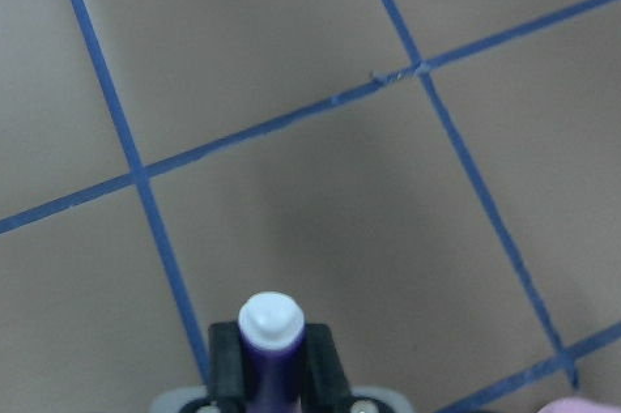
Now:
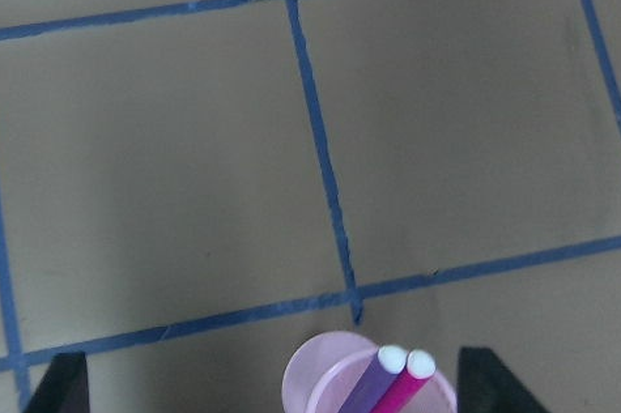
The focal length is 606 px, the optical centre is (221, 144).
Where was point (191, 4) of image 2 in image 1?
[334, 98]
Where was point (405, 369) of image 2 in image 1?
out of view
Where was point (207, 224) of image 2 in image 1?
[406, 312]
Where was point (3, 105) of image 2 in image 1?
[182, 234]
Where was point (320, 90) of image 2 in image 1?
[476, 158]
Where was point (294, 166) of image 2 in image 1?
[473, 237]
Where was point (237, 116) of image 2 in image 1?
[406, 200]
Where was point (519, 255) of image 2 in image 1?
out of view
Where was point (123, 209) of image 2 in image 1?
[323, 314]
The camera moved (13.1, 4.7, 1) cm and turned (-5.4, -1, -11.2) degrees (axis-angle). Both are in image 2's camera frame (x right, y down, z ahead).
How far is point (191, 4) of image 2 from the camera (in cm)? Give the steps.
Same point in image 1: (334, 98)
Lens distortion: small
Corrected for the turn = (334, 98) rotated by (5.4, 1, 11.2) degrees = (359, 64)
Parallax in x = 359 - 191 = 168 px
Pixels from centre = 359 - 221 = 138 px
Depth = (focal length × move right - pixels from centre × move ahead) / parallax = (606 × 13.1 - 138 × 1) / 168 = (7938.6 - 138) / 168 = 7800.6 / 168 = 46.4 cm
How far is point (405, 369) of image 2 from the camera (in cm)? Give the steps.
Same point in image 1: out of view, so can't triangulate
Depth ≈ 32.2 cm
